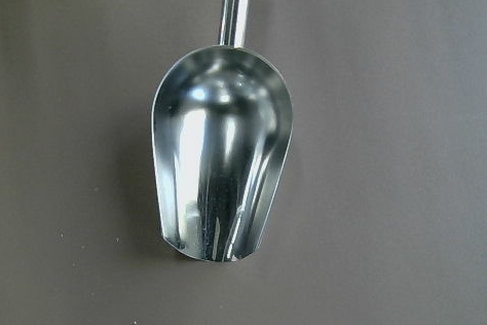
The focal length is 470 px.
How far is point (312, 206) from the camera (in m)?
0.35
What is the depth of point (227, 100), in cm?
33.7
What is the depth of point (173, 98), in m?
0.33
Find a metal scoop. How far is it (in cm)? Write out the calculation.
Pixel: (222, 108)
Edge pixels: (222, 16), (222, 260)
Size in pixels = 260 - 16 = 244 px
Real size ≈ 16.8 cm
Distance from the camera = focal length × real size / size in pixels = 470 × 16.8 / 244 = 32.4 cm
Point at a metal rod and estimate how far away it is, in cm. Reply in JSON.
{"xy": [231, 19], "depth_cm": 32.1}
